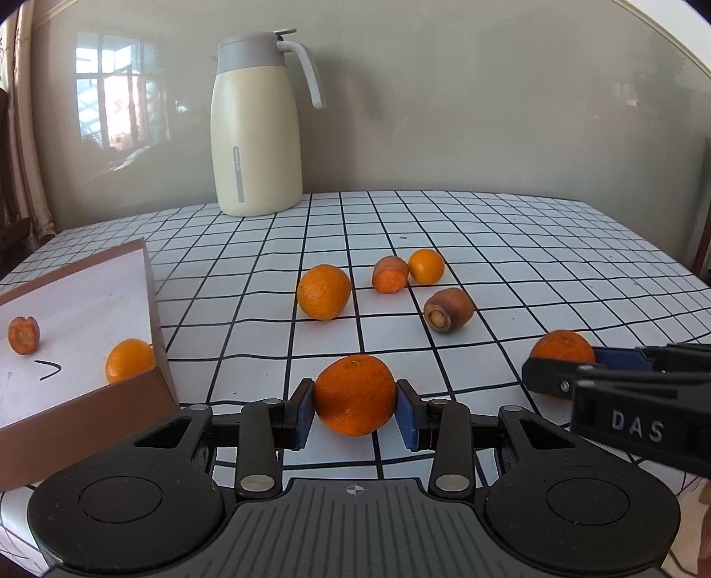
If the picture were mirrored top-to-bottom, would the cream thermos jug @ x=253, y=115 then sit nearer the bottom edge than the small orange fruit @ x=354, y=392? yes
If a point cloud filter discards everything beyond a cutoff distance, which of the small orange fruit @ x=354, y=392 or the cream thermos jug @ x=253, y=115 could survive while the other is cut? the small orange fruit
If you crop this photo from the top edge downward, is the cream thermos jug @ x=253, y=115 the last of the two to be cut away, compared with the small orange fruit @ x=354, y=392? no
